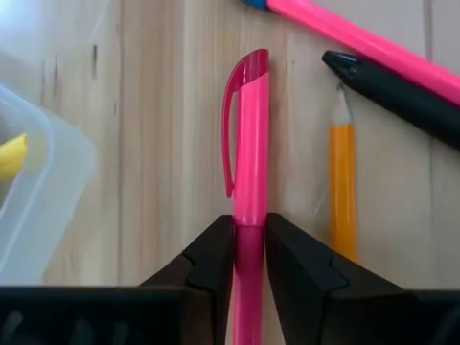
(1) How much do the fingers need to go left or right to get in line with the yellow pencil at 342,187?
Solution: Right 0.03 m.
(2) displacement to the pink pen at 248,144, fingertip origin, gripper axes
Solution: Left 0.00 m; up 0.03 m; forward 0.00 m.
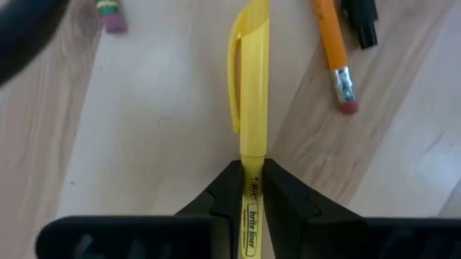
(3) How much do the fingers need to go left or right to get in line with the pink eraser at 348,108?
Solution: Right 0.03 m.
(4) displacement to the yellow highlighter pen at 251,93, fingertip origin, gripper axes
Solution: Left 0.00 m; up 0.04 m; back 0.02 m.
